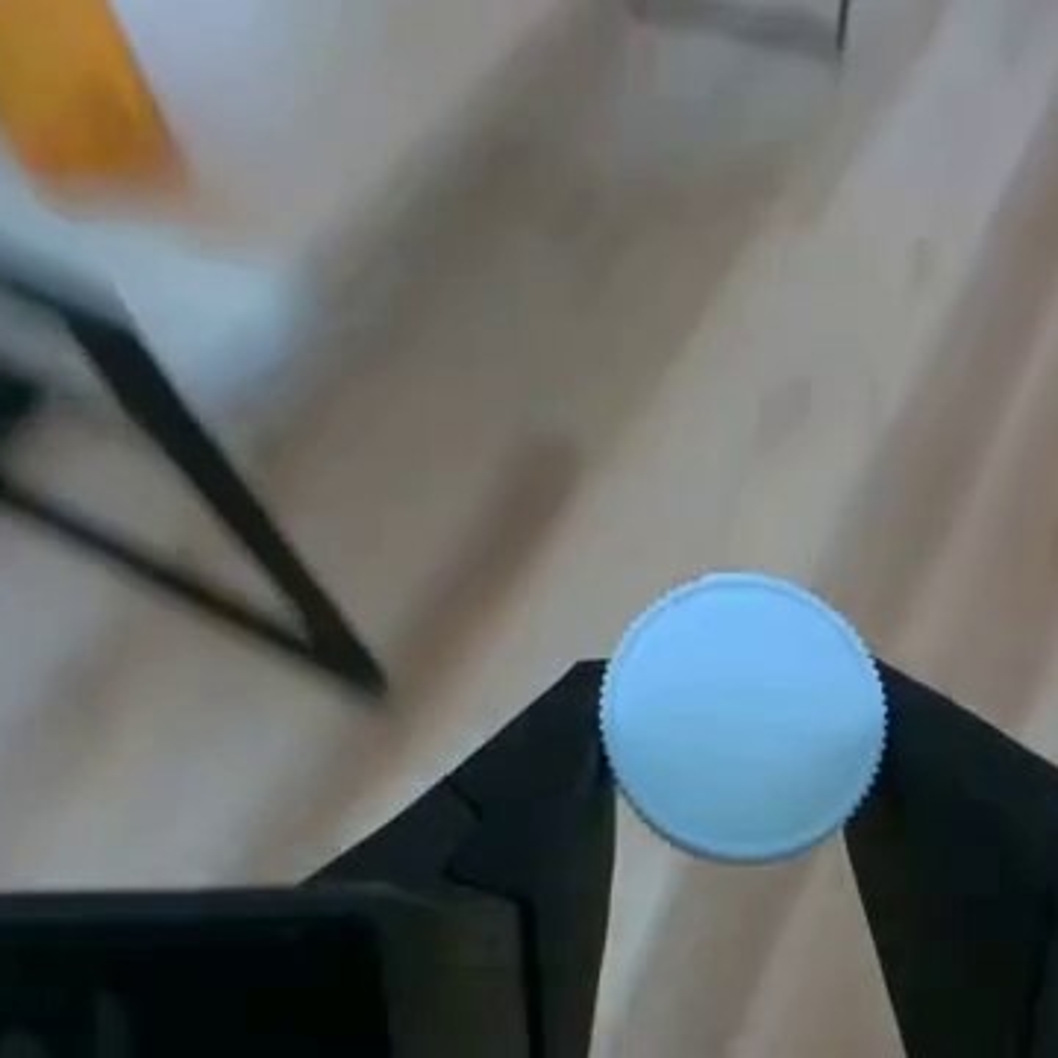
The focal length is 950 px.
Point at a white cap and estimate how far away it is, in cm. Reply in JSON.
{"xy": [745, 692], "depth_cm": 8.5}
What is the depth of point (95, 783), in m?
0.32
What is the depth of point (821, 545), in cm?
34.7
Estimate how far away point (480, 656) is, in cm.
33.2
